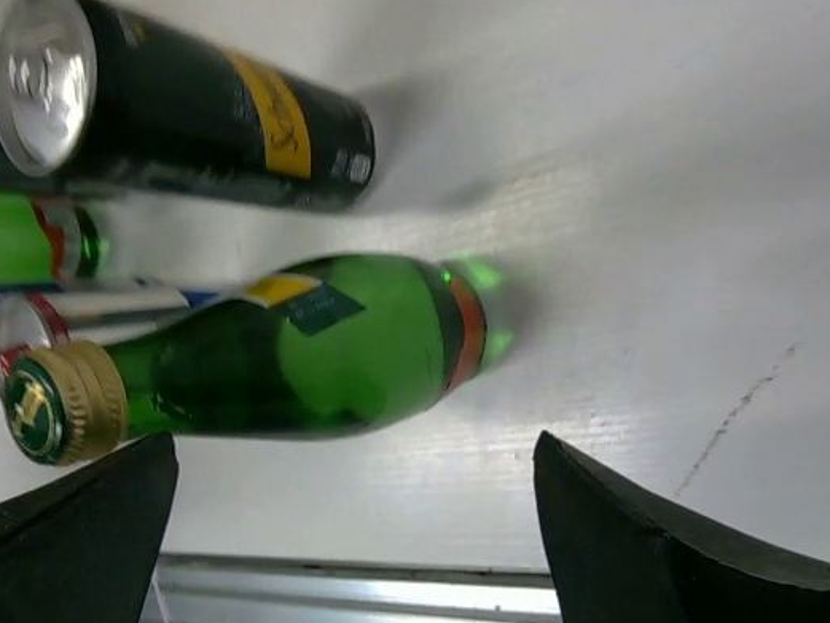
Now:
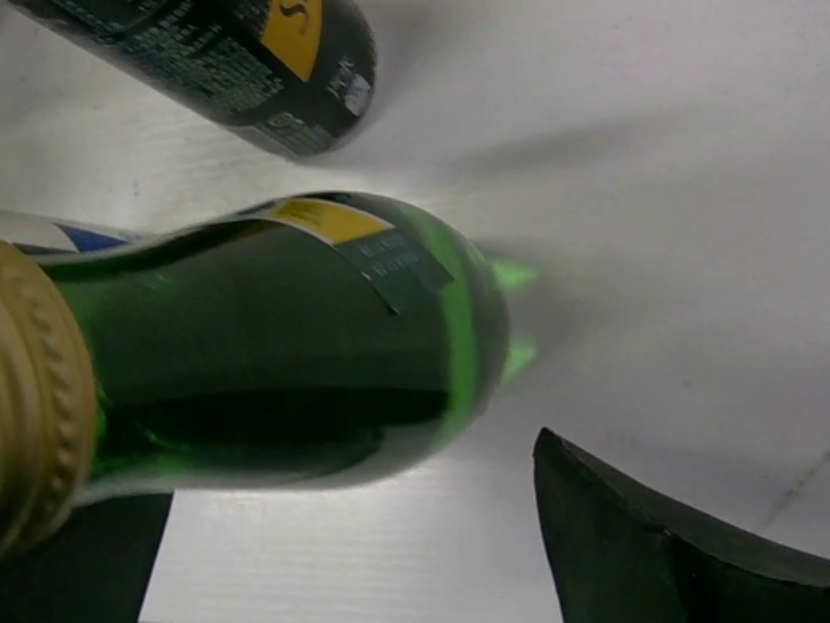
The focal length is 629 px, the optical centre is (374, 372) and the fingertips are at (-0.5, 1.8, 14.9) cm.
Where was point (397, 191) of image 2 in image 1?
[406, 227]
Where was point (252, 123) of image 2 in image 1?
[285, 206]
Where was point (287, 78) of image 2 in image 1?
[294, 179]
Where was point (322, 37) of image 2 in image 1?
[312, 149]
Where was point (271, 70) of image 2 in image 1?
[280, 180]
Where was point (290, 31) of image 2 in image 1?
[286, 155]
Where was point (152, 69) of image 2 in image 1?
[207, 196]
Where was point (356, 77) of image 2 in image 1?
[355, 157]
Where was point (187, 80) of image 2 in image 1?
[231, 197]
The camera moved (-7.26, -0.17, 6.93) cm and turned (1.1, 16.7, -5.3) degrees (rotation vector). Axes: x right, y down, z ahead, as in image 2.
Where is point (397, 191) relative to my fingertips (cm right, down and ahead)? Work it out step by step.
Match in image 1: (406, 227)
Lens distortion: small
Without the rotation = (406, 227) rotated by (-1.1, -16.7, 5.3) degrees = (233, 231)
Disparity in x = 233 − 397 = -164 px
Pixels from centre = 233 − 374 = -141 px
Depth = (focal length × move right − pixels from centre × move ahead) ÷ disparity = (629 × (-7.26) − (-141) × 6.93) ÷ (-164) = (-4566.54 − (-977.13)) ÷ (-164) = -3589.41 ÷ (-164) = 21.9 cm
Right of the camera = (x − centre x) × depth ÷ focal length = (397 − 374) × 21.9 ÷ 629 = 0.8 cm
Down from the camera = (y − centre y) × depth ÷ focal length = (191 − 372) × 21.9 ÷ 629 = -6.3 cm
From the fingertips = (right, down, depth) − fingertips = (0.8, -6.3, 21.9) − (-0.5, 1.8, 14.9) = (1.3, -8.1, 7.0) cm
Is that point where the fingertips would close? no
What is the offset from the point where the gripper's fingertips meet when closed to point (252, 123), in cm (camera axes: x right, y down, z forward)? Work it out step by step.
Match in image 1: (285, 206)
Lens distortion: small
Without the rotation = (285, 206) rotated by (-1.1, -16.7, 5.3) degrees = (103, 188)
Disparity in x = 103 − 252 = -149 px
Pixels from centre = 103 − 374 = -271 px
Depth = (focal length × move right − pixels from centre × move ahead) ÷ disparity = (629 × (-7.26) − (-271) × 6.93) ÷ (-149) = (-4566.54 − (-1878.03)) ÷ (-149) = -2688.51 ÷ (-149) = 18.0 cm
Right of the camera = (x − centre x) × depth ÷ focal length = (252 − 374) × 18.0 ÷ 629 = -3.5 cm
Down from the camera = (y − centre y) × depth ÷ focal length = (123 − 372) × 18.0 ÷ 629 = -7.1 cm
From the fingertips = (right, down, depth) − fingertips = (-3.5, -7.1, 18.0) − (-0.5, 1.8, 14.9) = (-3.0, -8.9, 3.1) cm
Is that point where the fingertips would close? no
